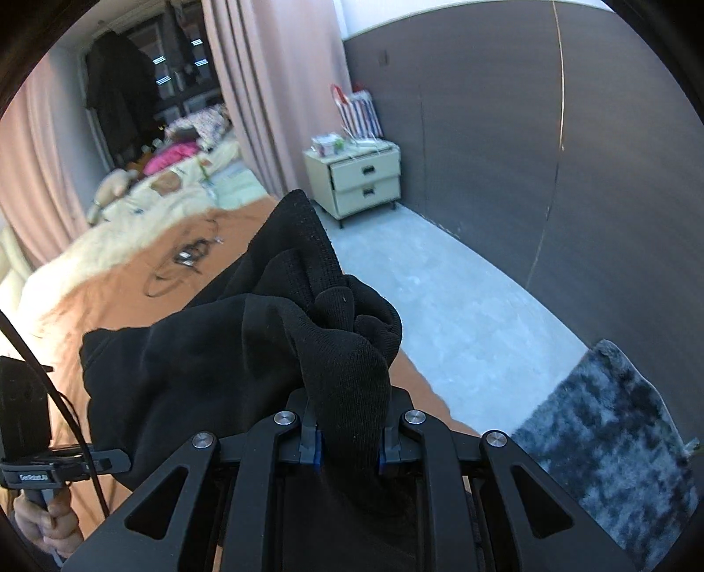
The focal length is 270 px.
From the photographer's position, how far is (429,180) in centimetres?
140.0

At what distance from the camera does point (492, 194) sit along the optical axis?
1.06 m

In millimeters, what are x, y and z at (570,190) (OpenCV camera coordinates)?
(792, -385, 694)

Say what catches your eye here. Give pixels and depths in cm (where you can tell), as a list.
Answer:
- grey shaggy rug (612, 440)
- cream nightstand (357, 181): 140.5 cm

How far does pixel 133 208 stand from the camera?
1224 millimetres

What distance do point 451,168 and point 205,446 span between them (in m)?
1.45

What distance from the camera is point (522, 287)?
1.12 metres

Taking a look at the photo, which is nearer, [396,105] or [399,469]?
[399,469]

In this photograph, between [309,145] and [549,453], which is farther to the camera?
[309,145]

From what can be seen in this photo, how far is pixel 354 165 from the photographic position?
1.35 meters

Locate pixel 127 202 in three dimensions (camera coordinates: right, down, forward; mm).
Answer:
(-1334, -577, 1191)

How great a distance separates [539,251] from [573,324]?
1.172 feet

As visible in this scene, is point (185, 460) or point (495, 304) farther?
point (495, 304)

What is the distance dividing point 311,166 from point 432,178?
69.0cm

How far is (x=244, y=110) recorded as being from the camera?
1206 millimetres

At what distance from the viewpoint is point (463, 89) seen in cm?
87.0

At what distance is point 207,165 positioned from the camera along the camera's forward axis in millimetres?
1375

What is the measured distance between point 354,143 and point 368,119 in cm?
19.1
